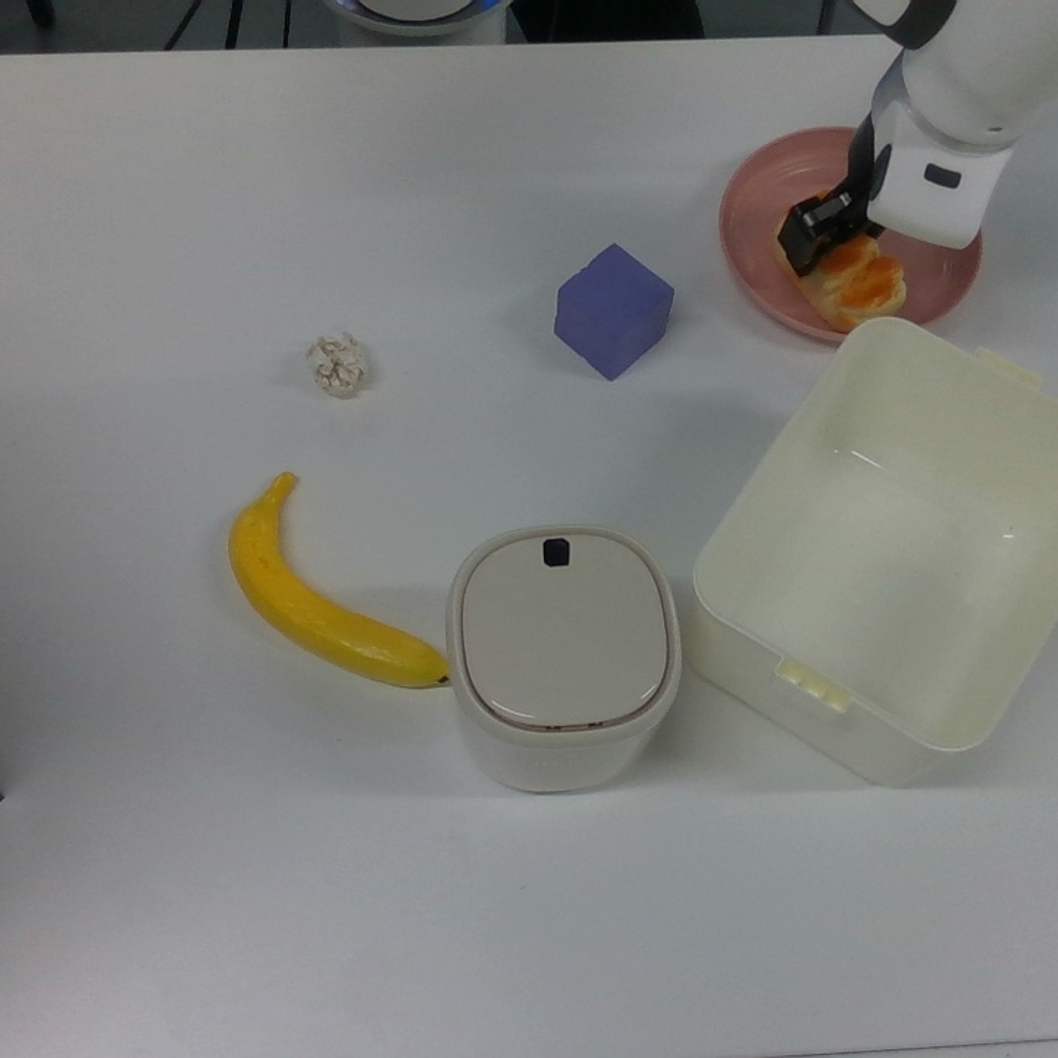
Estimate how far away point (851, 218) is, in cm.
89.4
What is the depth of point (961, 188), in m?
0.774
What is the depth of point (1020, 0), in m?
0.662
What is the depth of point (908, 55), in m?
0.761
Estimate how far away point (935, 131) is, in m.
0.763
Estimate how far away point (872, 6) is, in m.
0.728
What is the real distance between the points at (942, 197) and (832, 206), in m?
0.116
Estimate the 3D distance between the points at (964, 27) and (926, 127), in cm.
7.4
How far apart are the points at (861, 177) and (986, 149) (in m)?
0.099
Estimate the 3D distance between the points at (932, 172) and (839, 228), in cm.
14.8
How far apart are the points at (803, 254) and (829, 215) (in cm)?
3.9
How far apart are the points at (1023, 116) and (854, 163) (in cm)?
12.7
